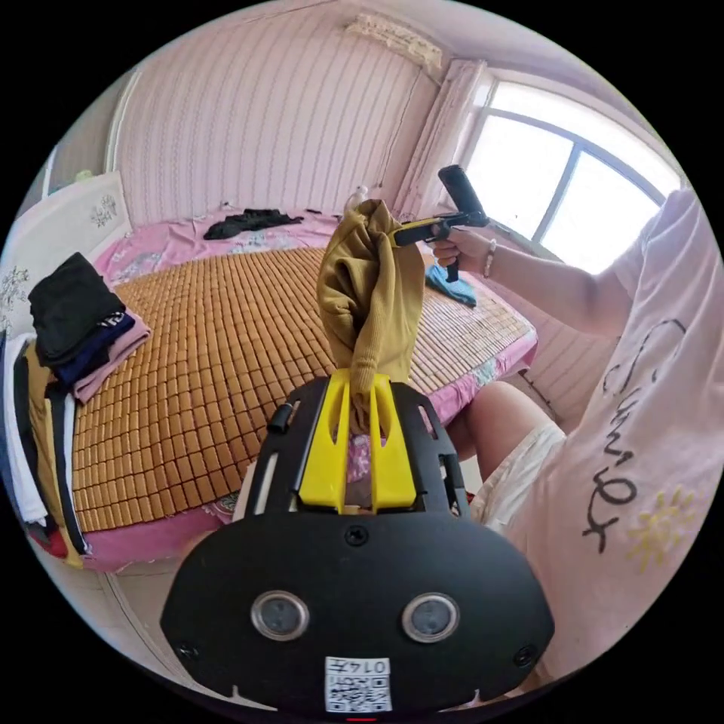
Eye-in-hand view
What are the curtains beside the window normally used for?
Blocking light and giving privacy

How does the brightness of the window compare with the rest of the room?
The window is much brighter than the rest of the room and looks washed out.

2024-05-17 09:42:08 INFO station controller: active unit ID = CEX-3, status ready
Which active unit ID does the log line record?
The log line records the active unit ID as CEX-3.

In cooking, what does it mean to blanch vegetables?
Boil briefly, then cool in ice water

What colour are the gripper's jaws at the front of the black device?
The gripper's jaws are bright yellow.

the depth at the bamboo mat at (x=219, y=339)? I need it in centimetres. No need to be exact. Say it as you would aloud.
Forty-eight centimetres.

